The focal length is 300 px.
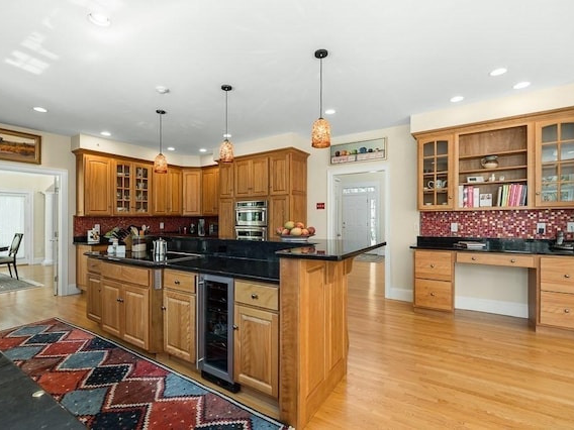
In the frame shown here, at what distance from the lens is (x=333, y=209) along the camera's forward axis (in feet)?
17.6

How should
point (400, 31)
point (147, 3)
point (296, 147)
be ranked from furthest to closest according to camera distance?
point (296, 147)
point (400, 31)
point (147, 3)

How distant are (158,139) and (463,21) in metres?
4.86

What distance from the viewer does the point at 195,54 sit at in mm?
2629

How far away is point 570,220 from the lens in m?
3.63

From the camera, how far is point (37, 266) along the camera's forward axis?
7.52m

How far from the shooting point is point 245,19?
2.18 m

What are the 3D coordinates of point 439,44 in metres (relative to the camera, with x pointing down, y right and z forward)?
(-1.42, 1.27, 2.57)

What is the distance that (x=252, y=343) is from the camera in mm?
2030

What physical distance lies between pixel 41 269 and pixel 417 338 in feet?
27.8

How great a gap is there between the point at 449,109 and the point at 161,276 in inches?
158

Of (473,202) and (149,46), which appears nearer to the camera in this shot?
(149,46)

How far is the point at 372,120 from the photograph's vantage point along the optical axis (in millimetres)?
4496

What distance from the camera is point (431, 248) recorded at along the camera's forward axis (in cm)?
392

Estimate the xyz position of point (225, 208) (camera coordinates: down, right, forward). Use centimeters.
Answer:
(-13, -117, 570)

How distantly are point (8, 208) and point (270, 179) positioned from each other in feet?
24.7

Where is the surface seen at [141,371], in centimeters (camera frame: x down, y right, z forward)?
(128, -118, 242)

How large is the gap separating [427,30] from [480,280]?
3239 millimetres

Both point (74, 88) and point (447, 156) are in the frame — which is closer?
point (74, 88)

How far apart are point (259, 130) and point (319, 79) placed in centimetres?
196

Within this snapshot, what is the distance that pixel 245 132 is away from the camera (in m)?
5.03

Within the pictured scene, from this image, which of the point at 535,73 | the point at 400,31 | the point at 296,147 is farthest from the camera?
the point at 296,147

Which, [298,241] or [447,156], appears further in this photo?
[447,156]
